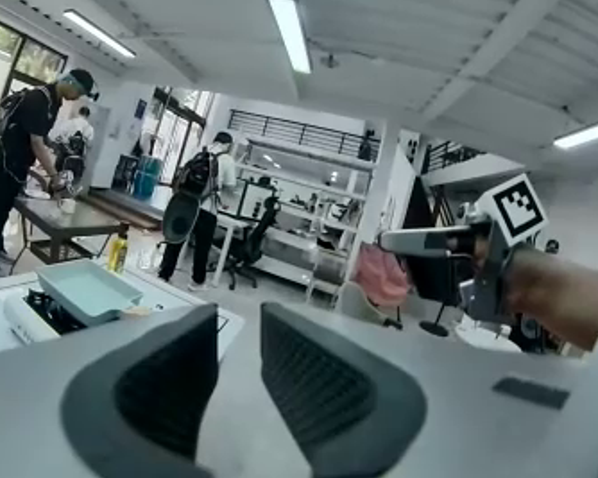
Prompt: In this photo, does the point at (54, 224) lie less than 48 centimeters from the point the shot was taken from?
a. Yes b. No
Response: b.

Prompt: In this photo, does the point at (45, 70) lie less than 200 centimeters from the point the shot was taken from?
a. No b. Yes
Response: a.

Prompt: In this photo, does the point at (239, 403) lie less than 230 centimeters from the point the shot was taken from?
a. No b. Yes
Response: b.

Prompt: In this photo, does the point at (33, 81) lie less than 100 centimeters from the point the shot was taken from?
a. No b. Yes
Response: a.

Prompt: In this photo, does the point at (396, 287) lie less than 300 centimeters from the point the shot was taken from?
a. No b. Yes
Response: a.

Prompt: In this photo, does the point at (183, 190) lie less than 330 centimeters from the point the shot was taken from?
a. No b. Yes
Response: b.

